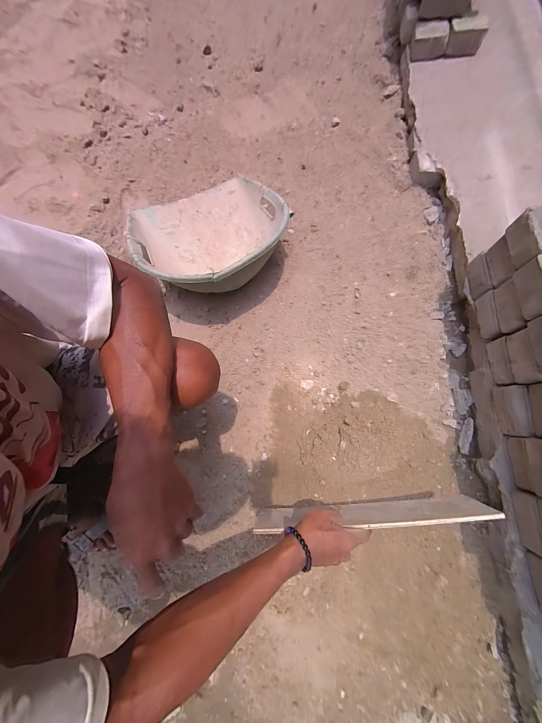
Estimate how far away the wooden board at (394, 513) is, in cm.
43.9
